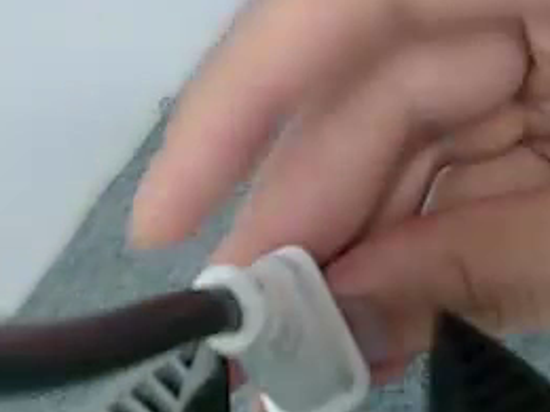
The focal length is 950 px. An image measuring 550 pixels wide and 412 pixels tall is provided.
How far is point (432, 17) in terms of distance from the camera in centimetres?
13.6

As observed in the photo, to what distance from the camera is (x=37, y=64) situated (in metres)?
0.558

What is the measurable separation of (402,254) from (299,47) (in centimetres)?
3.5

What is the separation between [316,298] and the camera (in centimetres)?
12.8

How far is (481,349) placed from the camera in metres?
0.117

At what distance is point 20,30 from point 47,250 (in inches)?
5.26

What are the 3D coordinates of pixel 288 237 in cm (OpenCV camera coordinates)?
(0.2, 0.5, 14.9)

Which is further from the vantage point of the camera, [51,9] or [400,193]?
[51,9]

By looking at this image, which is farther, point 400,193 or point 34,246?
point 34,246

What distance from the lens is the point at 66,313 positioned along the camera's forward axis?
55.9 cm

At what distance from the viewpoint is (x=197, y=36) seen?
65.6 cm

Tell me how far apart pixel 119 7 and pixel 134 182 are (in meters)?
0.109

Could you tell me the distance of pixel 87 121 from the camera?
0.596 meters

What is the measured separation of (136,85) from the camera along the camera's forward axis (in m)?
0.622

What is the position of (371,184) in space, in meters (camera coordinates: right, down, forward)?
(0.015, -0.003, 0.150)

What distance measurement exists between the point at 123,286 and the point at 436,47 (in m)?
0.434

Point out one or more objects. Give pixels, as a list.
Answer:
- white two-prong plug (290,336)
